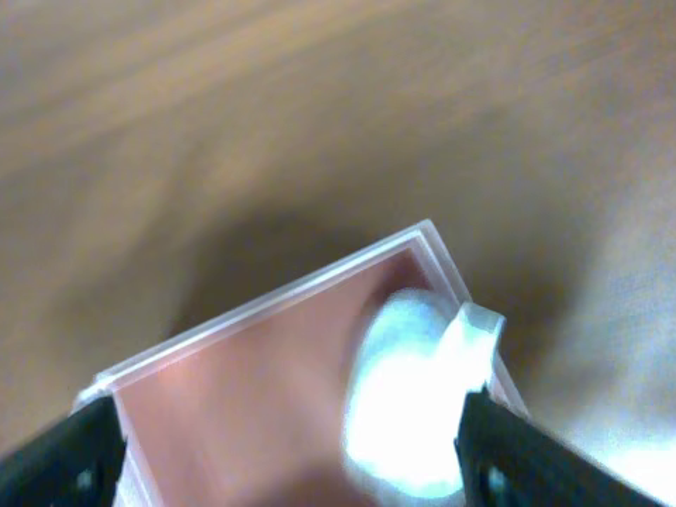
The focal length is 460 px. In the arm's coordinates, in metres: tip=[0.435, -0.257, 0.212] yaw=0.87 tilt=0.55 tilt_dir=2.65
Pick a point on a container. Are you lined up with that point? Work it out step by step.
Container: at (228, 395)
Going straight down, the gripper lands at: (331, 332)
Error right in the image ≈ -0.071 m
Error up in the image ≈ -0.045 m
Image right, in the arm's axes = (cos(yaw), sin(yaw)) = (cos(0.87), sin(0.87)) = (0.645, 0.764)
Image up, in the arm's axes = (-sin(yaw), cos(yaw)) = (-0.764, 0.645)
Move = error right · image right + error up · image up = -0.071 · (0.645, 0.764) + (-0.045) · (-0.764, 0.645) = (-0.011, -0.083) m
Target = tip + move = (0.435, -0.257) + (-0.011, -0.083) = (0.424, -0.340) m
Distance to move = √((-0.011)² + (-0.083)²) = 0.084 m
Lined up (within 0.02 m)? 0.084 ≥ 0.02, so no
